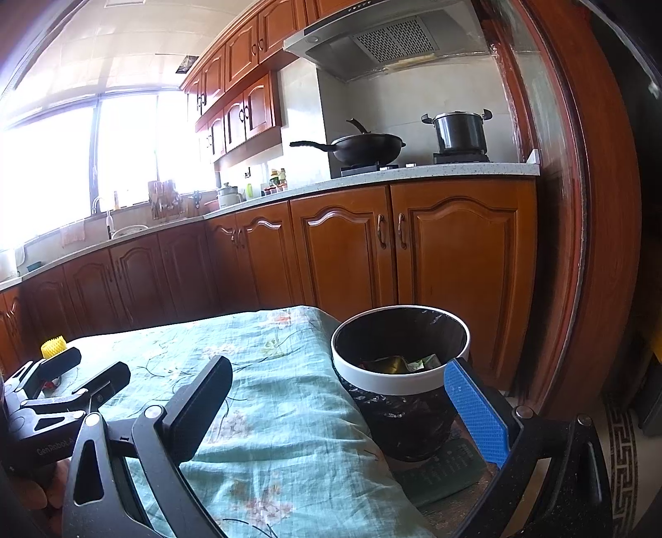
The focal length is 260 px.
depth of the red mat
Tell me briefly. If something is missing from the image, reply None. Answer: None
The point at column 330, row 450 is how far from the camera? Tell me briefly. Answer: It's roughly 194 millimeters from the lens.
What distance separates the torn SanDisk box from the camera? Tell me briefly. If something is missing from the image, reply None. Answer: None
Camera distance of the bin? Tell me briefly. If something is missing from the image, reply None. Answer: Estimated at 317 millimeters.
